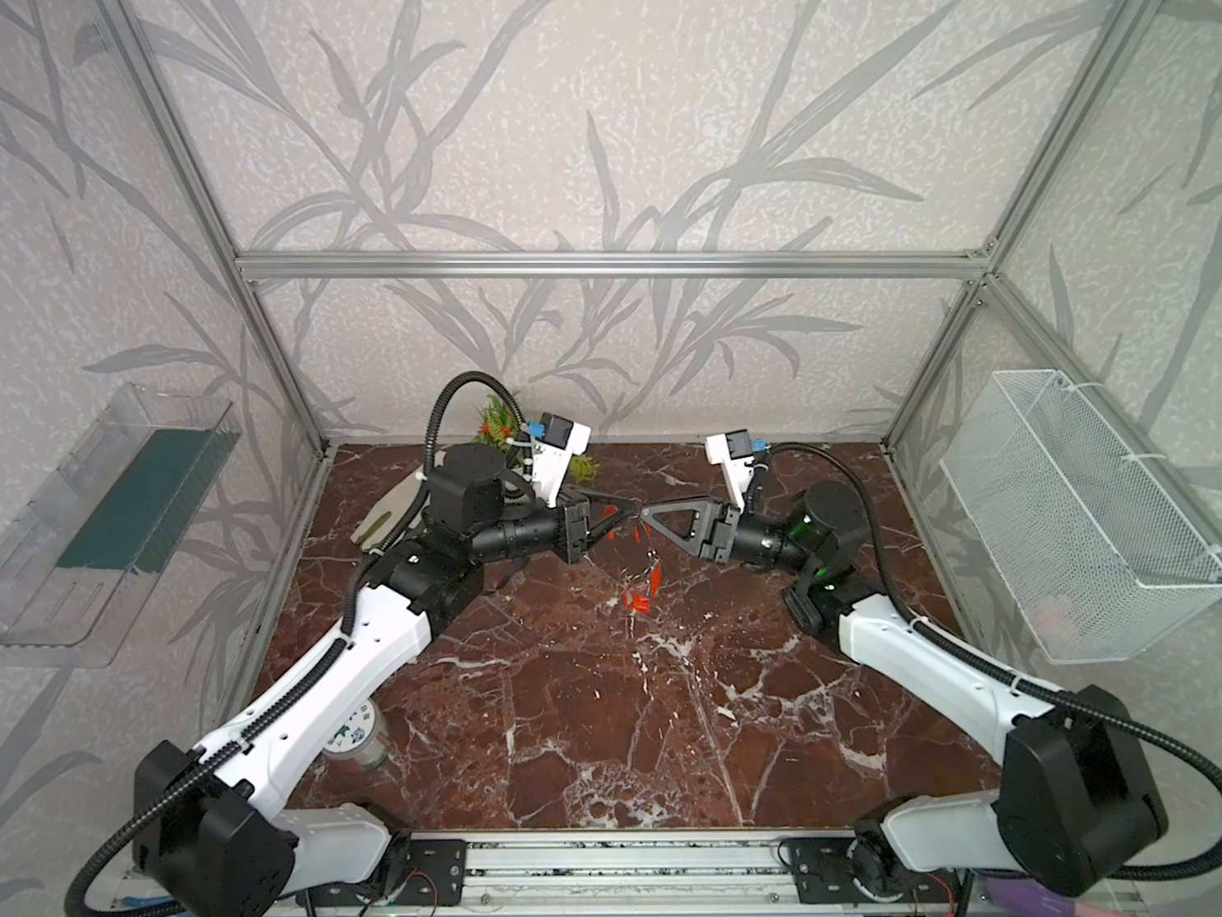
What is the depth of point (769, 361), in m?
1.152
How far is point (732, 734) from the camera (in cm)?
86.7
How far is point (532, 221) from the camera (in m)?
0.944
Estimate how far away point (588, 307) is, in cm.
106.5
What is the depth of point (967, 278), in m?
0.995
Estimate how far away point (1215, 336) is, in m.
0.655
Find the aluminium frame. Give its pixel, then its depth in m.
(984, 269), 0.967 m
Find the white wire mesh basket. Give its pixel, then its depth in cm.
(1100, 558), 64.1 cm
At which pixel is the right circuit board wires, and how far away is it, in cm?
(938, 910), 72.3 cm
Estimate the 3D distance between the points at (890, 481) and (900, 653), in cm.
74.3
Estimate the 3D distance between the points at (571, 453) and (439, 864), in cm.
54.3
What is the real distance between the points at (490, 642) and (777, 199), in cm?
81.3
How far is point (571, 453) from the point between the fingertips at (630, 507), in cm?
10.5
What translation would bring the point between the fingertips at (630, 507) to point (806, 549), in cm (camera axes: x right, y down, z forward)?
17.9, 4.3, -4.7
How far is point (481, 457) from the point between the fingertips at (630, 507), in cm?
19.5
